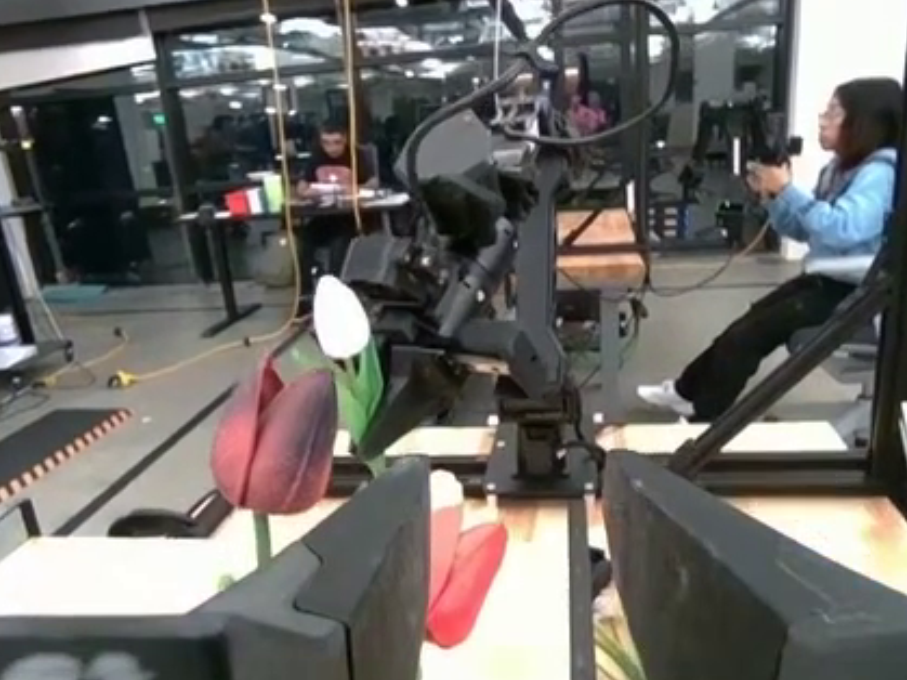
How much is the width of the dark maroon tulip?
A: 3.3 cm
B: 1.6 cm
A: 3.3 cm
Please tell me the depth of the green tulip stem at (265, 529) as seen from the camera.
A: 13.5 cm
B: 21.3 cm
B: 21.3 cm
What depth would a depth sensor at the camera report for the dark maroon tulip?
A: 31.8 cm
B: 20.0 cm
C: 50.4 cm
B: 20.0 cm
